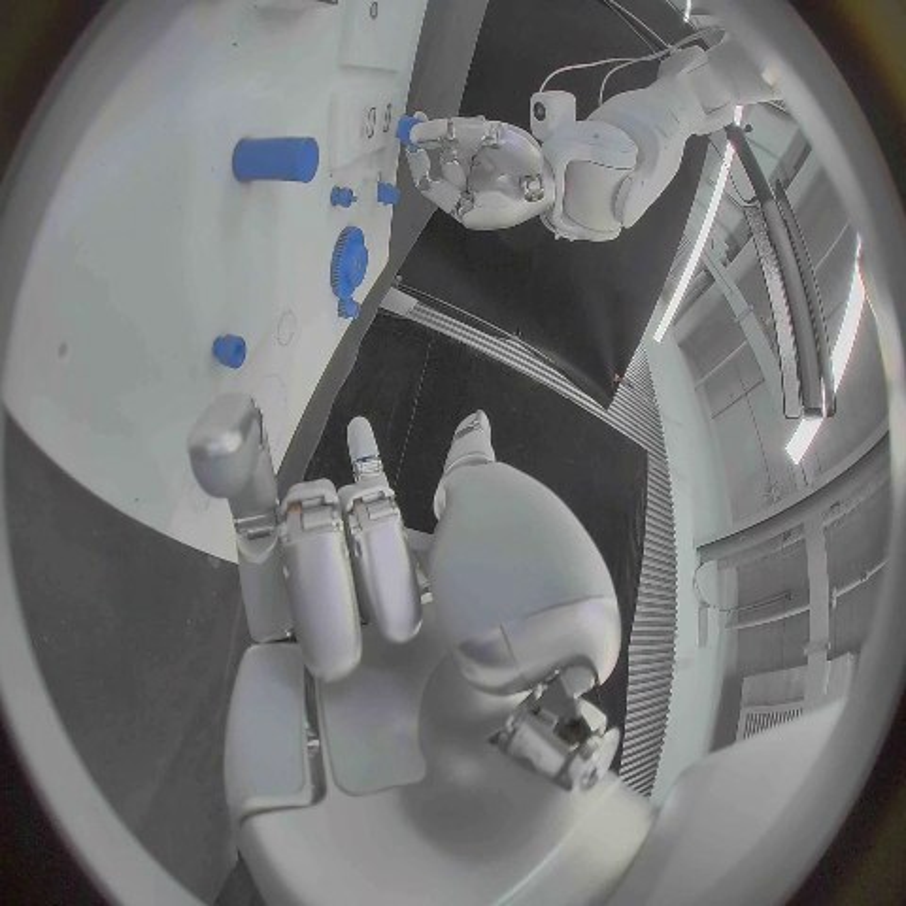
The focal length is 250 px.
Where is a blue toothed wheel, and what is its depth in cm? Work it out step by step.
Pixel: (350, 255)
Endpoints: (349, 227), (349, 318)
Apparent span = 318 - 227 = 91 px
True span ~ 8.0 cm
Distance from the camera = focal length * true span / apparent span = 250 * 8.0 / 91 = 22.0 cm
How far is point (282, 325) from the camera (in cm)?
16.6
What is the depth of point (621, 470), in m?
0.994
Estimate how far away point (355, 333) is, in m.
0.349
